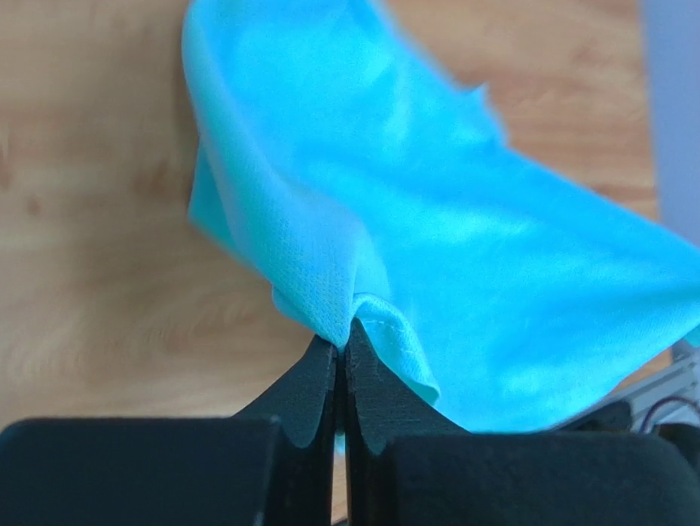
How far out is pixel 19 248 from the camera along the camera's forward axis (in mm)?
278

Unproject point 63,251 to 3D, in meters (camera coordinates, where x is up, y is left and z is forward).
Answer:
(0.007, 0.173, 0.291)

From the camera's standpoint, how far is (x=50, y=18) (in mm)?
293

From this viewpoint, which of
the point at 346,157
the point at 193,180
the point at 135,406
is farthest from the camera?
the point at 346,157

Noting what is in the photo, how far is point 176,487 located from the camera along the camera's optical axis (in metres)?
0.030

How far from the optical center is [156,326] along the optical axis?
1.046ft

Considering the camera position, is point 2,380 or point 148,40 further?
point 148,40

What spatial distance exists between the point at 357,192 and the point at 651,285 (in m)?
0.208

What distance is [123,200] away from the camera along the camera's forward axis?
31.2 cm

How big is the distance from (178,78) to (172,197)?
8.3 cm

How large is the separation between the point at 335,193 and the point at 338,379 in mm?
270

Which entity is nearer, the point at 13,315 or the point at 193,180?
the point at 13,315

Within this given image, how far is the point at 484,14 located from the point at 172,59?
0.346 metres

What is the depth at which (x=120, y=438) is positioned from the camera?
0.032 m

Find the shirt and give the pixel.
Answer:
(444, 216)

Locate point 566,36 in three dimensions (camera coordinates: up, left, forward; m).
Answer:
(0.279, -0.266, 0.603)

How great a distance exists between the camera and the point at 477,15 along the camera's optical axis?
513 millimetres

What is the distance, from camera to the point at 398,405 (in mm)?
82
